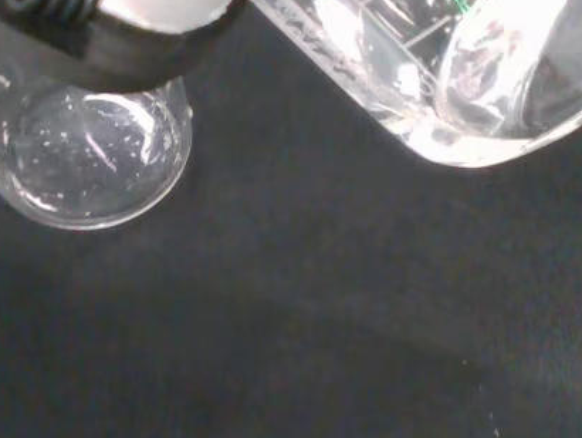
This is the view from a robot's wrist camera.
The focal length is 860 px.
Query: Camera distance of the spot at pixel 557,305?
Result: approx. 24.3 cm
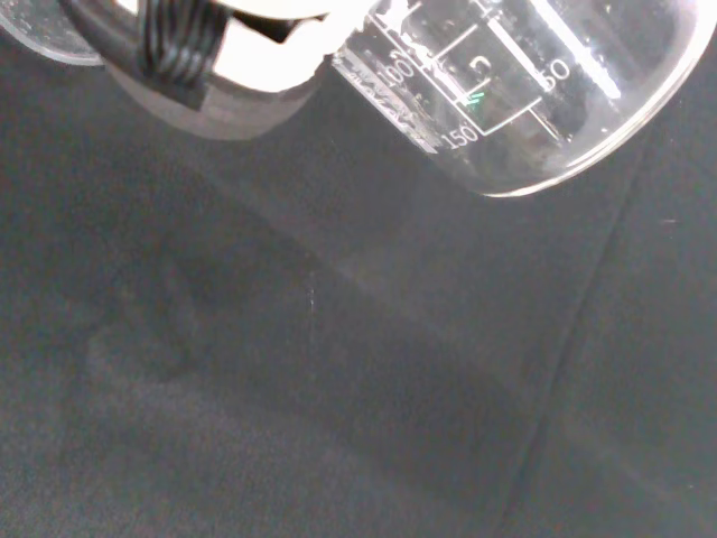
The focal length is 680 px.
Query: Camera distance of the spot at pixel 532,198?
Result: approx. 36.5 cm
